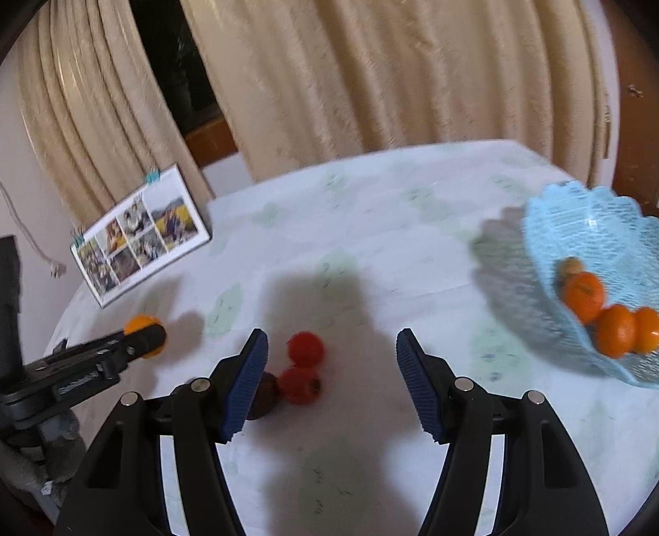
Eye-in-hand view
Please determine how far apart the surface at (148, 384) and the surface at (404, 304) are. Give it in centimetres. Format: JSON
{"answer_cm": 27.2}
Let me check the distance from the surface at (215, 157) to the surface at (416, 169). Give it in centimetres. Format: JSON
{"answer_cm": 59.4}
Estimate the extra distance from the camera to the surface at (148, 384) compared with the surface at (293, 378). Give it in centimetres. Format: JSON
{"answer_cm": 5.0}
